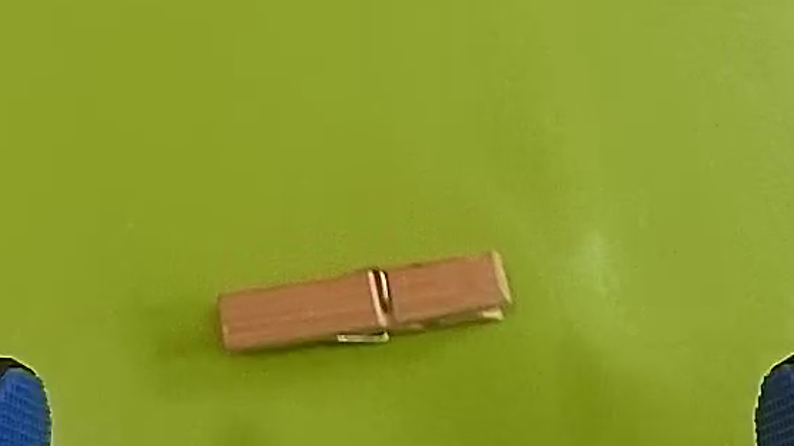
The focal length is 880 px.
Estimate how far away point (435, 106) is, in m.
0.212
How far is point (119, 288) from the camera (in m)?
0.184
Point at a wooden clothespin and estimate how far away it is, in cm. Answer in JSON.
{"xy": [358, 308], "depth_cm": 17.7}
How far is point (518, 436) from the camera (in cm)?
18.1
